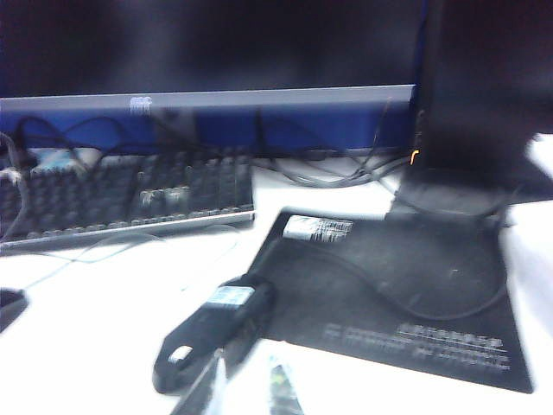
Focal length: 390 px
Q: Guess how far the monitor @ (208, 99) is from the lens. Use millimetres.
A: The camera is 469 millimetres from the monitor @ (208, 99).
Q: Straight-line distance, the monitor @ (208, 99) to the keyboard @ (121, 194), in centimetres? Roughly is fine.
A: The distance is about 16 centimetres.
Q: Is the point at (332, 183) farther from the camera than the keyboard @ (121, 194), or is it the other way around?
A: The point at (332, 183), I'd say.
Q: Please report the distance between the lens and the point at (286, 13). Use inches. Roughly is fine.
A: 17 inches, roughly.
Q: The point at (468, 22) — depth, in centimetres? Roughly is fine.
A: About 40 centimetres.
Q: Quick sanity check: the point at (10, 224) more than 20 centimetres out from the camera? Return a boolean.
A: true
